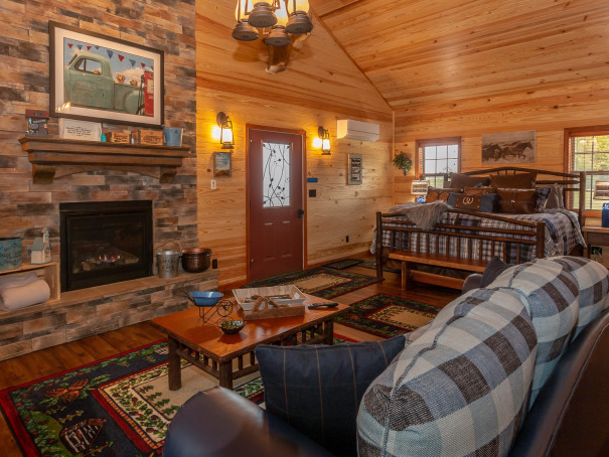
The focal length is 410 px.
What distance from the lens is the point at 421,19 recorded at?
5.52 meters

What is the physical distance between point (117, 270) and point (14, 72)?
188 centimetres

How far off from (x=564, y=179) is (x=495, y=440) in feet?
21.3

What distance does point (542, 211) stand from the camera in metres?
5.54

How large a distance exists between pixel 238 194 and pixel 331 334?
2.76 meters

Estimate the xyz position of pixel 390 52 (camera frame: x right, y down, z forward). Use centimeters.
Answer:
(128, -265, 636)

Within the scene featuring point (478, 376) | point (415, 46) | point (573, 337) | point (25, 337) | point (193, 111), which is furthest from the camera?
point (415, 46)

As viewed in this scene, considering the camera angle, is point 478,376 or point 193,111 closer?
point 478,376

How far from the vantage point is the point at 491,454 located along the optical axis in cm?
82

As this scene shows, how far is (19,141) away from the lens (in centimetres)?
316

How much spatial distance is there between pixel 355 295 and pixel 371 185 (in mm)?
3142

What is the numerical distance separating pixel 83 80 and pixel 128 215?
4.22 feet

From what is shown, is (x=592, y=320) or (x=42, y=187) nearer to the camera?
(x=592, y=320)

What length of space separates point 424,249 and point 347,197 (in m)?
2.07

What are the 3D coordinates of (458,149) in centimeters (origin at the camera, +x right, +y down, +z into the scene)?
(258, -134, 721)

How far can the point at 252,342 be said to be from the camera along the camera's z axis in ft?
7.26

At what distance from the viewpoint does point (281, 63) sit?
17.5 ft

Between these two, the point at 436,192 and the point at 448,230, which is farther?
the point at 436,192

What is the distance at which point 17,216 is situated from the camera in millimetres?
3219

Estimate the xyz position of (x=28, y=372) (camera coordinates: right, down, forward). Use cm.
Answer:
(-194, 101, 279)

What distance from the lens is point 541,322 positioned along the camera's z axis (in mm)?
1155

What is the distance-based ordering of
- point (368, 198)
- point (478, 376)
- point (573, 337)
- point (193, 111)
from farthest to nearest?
point (368, 198), point (193, 111), point (573, 337), point (478, 376)

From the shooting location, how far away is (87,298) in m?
3.41
